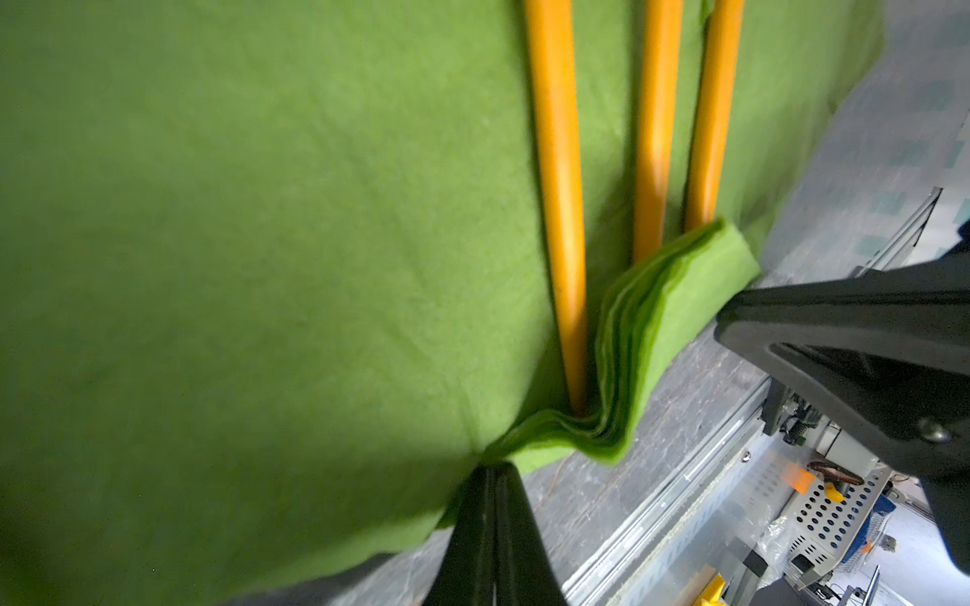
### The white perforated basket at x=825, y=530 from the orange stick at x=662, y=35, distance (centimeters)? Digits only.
85.0

